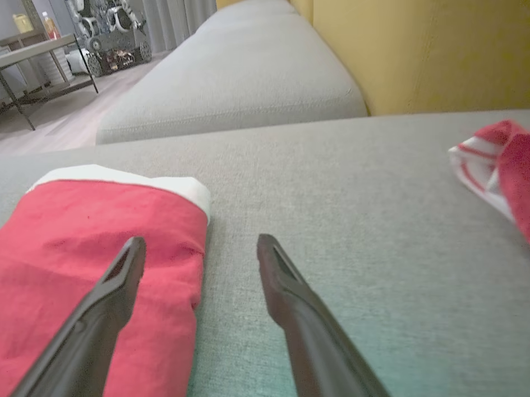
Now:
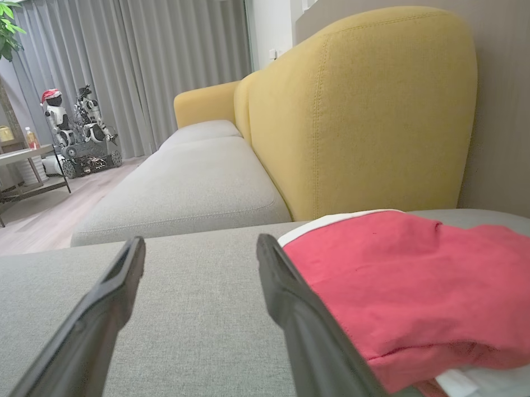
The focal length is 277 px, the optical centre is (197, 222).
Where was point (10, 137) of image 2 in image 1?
[29, 28]
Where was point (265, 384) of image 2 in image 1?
[385, 362]
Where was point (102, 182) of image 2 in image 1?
[131, 81]
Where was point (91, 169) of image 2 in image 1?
[118, 66]
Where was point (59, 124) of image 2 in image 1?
[80, 10]
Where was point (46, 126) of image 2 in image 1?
[66, 13]
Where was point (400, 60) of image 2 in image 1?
out of view
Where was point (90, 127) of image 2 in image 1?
[114, 12]
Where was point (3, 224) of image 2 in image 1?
[33, 127]
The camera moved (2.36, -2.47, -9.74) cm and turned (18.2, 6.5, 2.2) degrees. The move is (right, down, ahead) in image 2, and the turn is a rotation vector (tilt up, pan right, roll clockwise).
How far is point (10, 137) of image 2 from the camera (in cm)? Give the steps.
In image 1: (29, 28)
Lens distortion: too large to triangulate
Depth by eye: about 277.4 cm
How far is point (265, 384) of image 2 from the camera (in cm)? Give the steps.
In image 1: (385, 362)
Lens distortion: small
Corrected for the turn = (385, 362) rotated by (-18.2, -6.5, -2.2) degrees = (388, 471)
Parallax in x = 388 - 265 = 123 px
Pixels from centre = 388 - 197 = 191 px
Depth = (focal length * move right - pixels from centre * move ahead) / parallax = (277 * 2.36 - 191 * (-9.74)) / 123 = (653.72 - (-1860.34)) / 123 = 2514.06 / 123 = 20.4 cm
